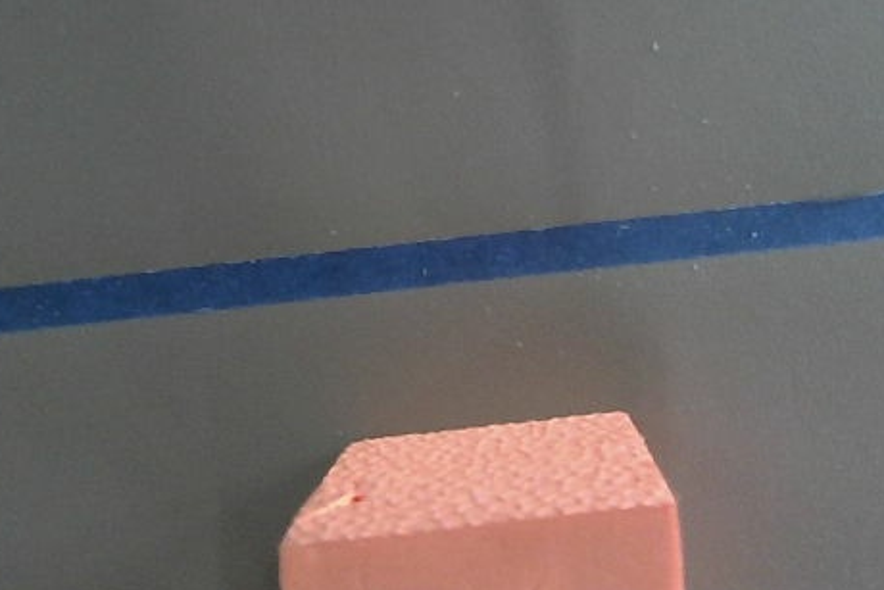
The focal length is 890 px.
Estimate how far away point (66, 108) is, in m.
0.193
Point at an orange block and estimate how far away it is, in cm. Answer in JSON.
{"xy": [479, 546], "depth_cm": 12.8}
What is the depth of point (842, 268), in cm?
18.7
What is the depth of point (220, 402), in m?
0.190
